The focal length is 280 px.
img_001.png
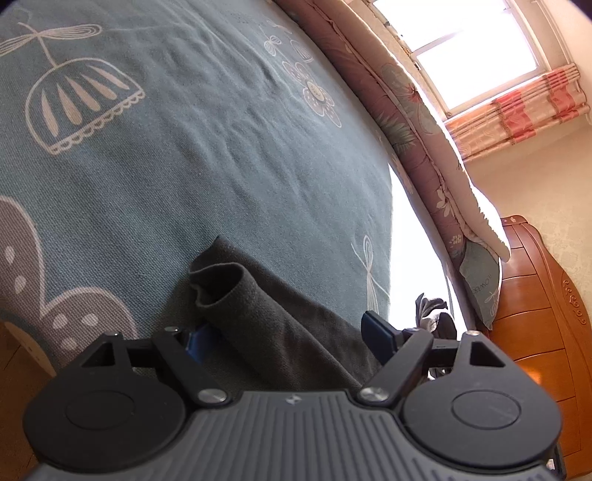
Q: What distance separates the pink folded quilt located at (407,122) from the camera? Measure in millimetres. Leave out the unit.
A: 790
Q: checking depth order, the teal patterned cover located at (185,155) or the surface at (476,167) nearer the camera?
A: teal patterned cover located at (185,155)
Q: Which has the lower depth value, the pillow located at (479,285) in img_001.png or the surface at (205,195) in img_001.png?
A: surface at (205,195) in img_001.png
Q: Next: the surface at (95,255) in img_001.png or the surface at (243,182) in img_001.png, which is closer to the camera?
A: surface at (95,255) in img_001.png
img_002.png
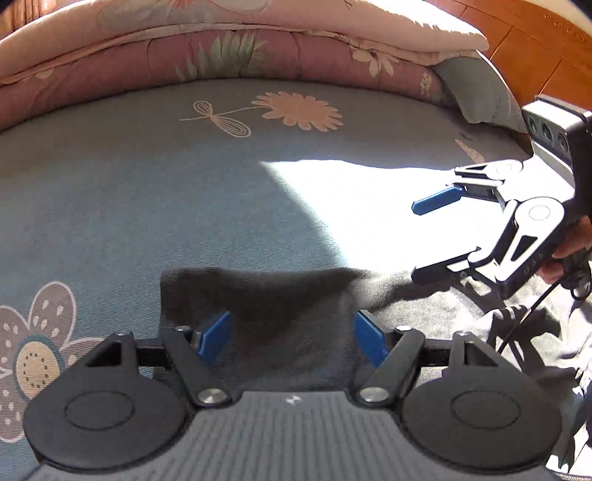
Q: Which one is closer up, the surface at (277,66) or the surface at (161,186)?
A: surface at (161,186)
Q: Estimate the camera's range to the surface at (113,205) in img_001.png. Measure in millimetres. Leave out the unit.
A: 129
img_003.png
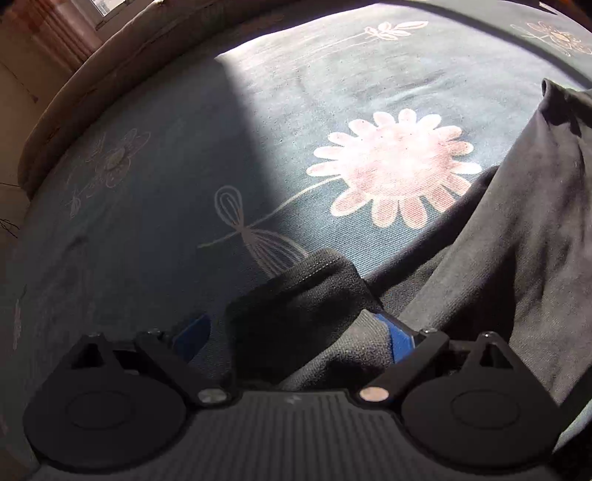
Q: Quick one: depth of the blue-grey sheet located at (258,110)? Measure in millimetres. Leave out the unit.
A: 280
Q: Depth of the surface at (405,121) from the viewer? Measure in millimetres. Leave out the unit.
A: 208
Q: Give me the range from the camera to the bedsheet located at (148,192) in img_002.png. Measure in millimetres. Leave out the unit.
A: 227
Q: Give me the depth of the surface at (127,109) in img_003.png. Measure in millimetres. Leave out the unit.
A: 499
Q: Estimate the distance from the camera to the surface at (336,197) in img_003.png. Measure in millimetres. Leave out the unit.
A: 197
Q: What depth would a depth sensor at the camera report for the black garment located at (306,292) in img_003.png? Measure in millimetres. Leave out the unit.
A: 151
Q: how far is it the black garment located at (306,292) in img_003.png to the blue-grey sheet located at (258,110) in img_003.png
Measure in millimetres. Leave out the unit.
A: 226
